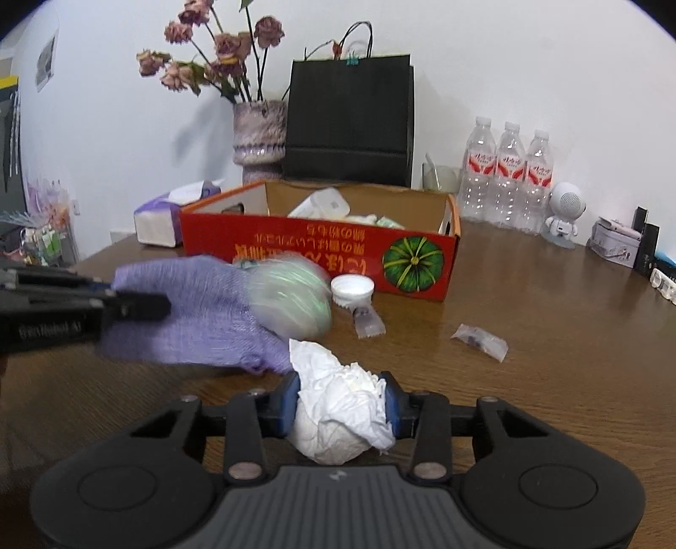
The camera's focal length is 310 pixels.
Which one is more in the foreground, the spot at pixel (554, 261) or the spot at pixel (422, 301)?
That would be the spot at pixel (422, 301).
Which one is more in the foreground, the spot at pixel (194, 173) or the spot at pixel (341, 219)?
That would be the spot at pixel (341, 219).
Which one is more in the foreground, the spot at pixel (141, 86) or the spot at pixel (225, 54)?
That would be the spot at pixel (225, 54).
depth of the spot at pixel (483, 413)
Roughly 8.0 centimetres.
Can you measure the spot at pixel (554, 261) to the spot at pixel (225, 54)?
Around 71.4 centimetres, point to point.
Taking depth into account, what's the distance between the spot at pixel (141, 86) and the spot at pixel (194, 173)?
Just about 45.2 centimetres.
